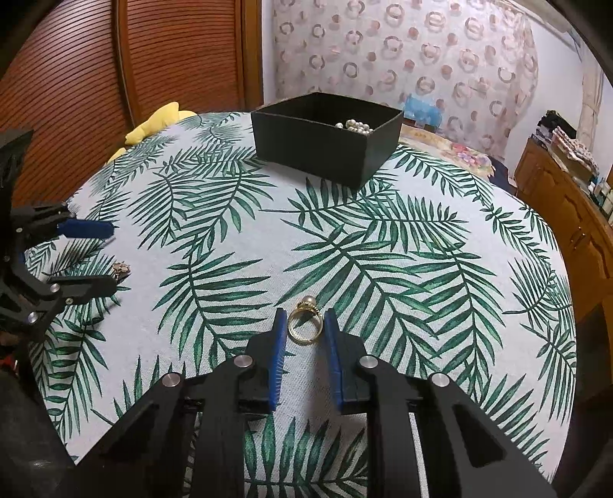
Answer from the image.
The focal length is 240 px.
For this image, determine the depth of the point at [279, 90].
~191.7 centimetres
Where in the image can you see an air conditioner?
not in frame
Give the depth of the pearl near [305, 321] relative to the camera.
~13.2 centimetres
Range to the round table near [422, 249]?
~16.5 centimetres
